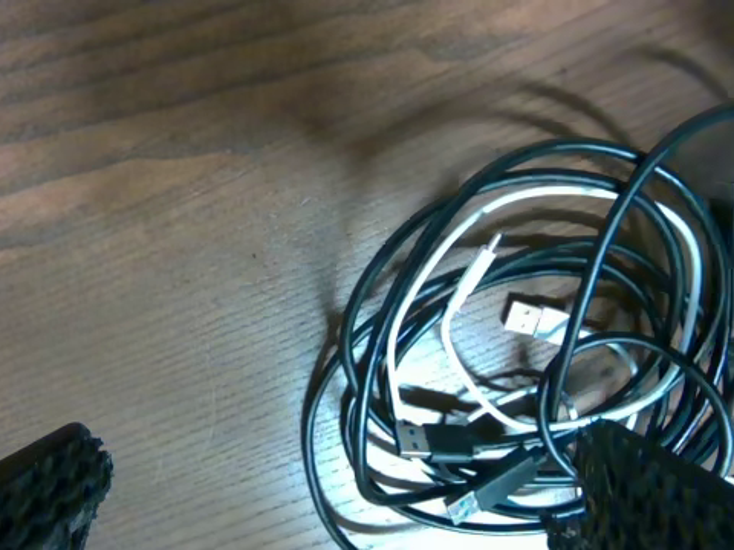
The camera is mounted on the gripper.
Question: Tell me how far it is between point (705, 271) and point (728, 179). (Unit: inches)
Answer: My estimate is 1.6 in.

Question: How much farther from the camera is point (728, 179) than point (78, 475) (inches)?
Answer: by 4.9 in

Question: How far does point (72, 32) lie from the point of view of this shot (inches)?
Answer: That's 6.5 in.

